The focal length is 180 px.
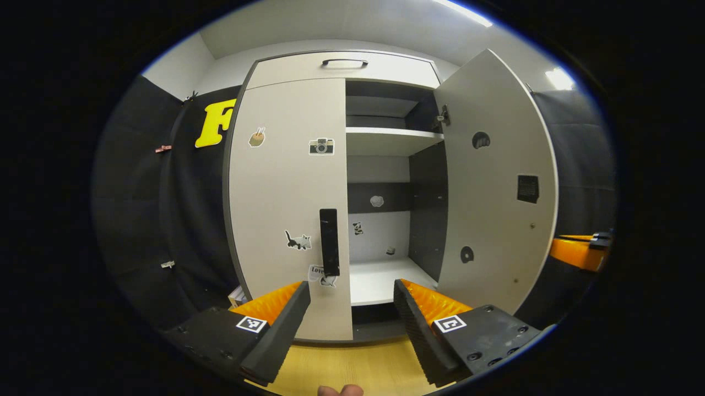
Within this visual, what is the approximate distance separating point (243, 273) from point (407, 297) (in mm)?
388

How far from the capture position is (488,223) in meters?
0.24

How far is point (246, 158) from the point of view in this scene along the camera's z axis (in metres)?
0.31

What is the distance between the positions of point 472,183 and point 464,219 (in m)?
0.09

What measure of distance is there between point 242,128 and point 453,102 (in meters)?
0.46

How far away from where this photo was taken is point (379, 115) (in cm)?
61.3

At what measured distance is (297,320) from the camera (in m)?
0.10

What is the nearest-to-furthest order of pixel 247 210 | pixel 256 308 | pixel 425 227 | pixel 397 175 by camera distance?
pixel 256 308 < pixel 247 210 < pixel 425 227 < pixel 397 175

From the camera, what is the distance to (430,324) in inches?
2.74

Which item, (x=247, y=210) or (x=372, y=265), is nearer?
(x=247, y=210)

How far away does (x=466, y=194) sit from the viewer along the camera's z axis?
304mm

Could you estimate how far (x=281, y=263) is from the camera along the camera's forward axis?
1.107ft

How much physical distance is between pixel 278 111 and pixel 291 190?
0.648 ft

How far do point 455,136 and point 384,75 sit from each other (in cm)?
24.4

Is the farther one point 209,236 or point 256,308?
point 209,236

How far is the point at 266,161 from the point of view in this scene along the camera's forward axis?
316 millimetres

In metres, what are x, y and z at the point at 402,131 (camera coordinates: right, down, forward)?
(0.108, -0.187, 0.377)

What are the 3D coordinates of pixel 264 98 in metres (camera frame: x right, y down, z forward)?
(-0.210, -0.268, 0.302)

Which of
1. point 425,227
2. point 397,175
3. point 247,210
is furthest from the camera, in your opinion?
point 397,175

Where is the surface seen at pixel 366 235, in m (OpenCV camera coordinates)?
(0.039, 0.148, 0.683)

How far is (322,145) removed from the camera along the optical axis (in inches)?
12.92

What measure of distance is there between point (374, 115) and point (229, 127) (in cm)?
51.3

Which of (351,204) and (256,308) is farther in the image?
(351,204)
